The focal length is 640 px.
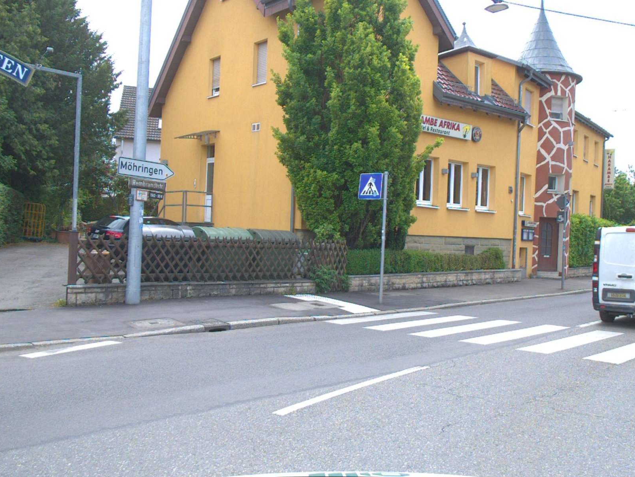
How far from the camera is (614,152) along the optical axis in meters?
41.5

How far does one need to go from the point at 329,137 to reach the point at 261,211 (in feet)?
10.2

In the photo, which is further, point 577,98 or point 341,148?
point 577,98

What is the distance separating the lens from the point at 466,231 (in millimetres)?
22717

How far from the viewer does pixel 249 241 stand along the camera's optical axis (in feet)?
47.5

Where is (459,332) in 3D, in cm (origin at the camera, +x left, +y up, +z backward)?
(-252, -160, -1137)

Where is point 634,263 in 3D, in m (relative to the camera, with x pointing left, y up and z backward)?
(-6.05, -0.45, -12.17)

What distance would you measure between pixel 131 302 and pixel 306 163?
6.72 metres

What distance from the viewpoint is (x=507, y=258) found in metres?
24.4

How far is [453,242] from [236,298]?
10.8 meters

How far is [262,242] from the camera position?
1508cm

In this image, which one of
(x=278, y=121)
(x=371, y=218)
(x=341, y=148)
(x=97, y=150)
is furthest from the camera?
(x=97, y=150)

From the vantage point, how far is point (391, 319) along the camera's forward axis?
512 inches

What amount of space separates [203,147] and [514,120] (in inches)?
452

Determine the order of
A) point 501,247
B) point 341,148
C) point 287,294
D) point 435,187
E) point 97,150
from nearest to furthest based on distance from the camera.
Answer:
point 287,294 → point 341,148 → point 435,187 → point 501,247 → point 97,150

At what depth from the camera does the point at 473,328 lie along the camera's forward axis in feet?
38.8

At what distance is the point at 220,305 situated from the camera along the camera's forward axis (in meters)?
12.9

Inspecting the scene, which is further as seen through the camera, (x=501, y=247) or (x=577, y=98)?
(x=577, y=98)

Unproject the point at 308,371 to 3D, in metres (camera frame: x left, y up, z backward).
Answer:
(0.10, -1.50, -7.64)

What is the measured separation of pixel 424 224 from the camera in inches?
841

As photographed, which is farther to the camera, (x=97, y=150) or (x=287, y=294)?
(x=97, y=150)

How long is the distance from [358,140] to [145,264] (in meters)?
6.39

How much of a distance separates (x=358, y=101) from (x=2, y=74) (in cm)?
803
